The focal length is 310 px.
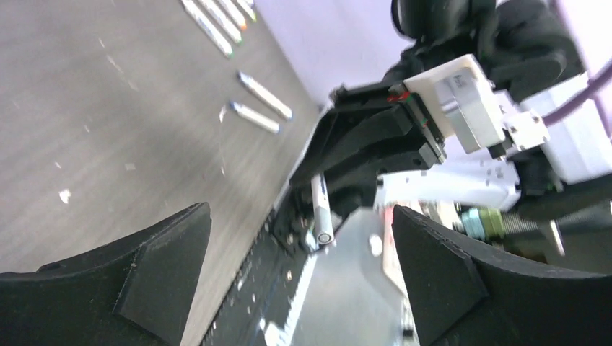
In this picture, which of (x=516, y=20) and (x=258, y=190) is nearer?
(x=516, y=20)

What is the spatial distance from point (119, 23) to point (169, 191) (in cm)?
20.1

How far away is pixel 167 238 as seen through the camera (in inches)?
4.06

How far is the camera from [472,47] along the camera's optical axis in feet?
0.88

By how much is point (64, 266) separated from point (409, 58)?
0.28 m

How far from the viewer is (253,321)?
38.7cm

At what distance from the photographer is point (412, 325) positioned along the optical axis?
2.644 feet

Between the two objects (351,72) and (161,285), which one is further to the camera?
(351,72)

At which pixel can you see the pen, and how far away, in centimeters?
(321, 213), 23.6 centimeters

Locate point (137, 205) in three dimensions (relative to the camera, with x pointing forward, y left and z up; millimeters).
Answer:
(309, 168, -30)

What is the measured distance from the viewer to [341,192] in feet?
1.45

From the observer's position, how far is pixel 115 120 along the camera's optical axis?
314 mm

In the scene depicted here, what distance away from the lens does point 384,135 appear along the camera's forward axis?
24.1 cm

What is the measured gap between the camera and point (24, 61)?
0.864 feet

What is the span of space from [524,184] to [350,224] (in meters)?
0.35

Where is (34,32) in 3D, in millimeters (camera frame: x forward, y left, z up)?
(276, 243, 128)

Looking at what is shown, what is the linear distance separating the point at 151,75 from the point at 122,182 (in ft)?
0.46

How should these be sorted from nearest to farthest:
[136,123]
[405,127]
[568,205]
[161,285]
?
[161,285] → [405,127] → [136,123] → [568,205]
